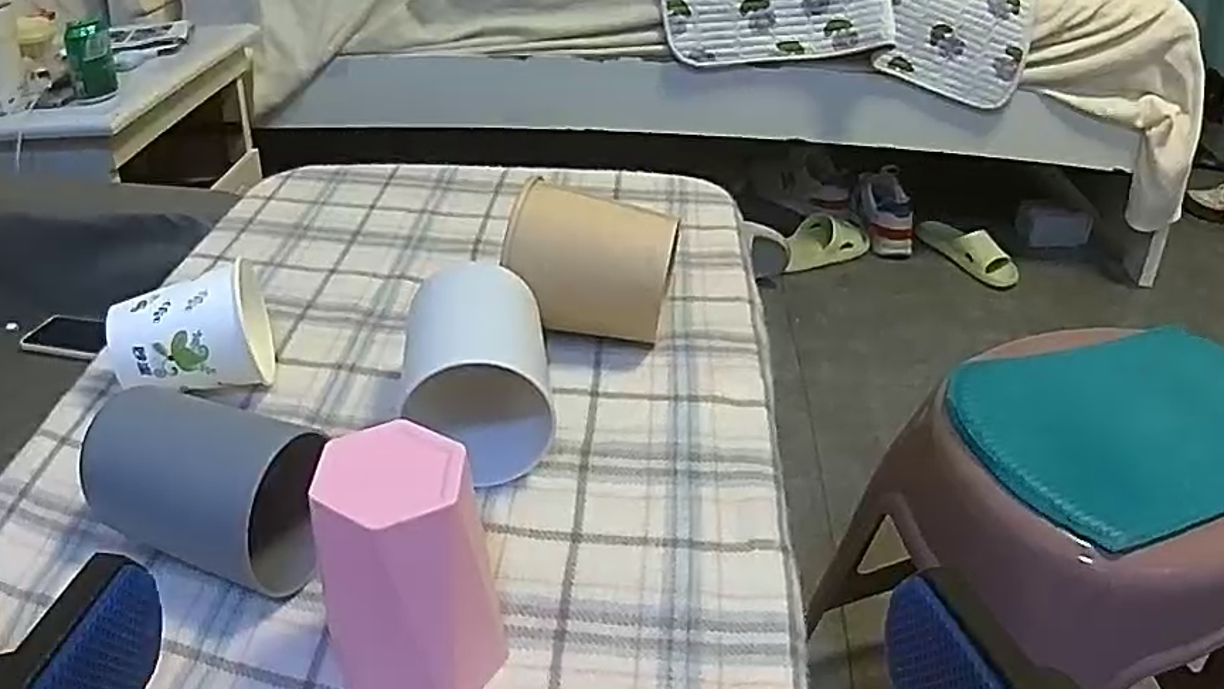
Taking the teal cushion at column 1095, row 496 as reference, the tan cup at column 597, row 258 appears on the left side in the photo.
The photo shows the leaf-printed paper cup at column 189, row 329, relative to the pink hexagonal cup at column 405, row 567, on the left.
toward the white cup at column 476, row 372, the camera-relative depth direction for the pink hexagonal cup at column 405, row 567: farther
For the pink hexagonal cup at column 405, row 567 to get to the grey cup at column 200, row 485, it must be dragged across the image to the left.
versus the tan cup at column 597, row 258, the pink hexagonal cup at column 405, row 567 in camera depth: closer
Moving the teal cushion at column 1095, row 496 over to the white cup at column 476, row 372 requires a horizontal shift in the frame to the left.
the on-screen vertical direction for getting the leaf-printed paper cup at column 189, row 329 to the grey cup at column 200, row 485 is down
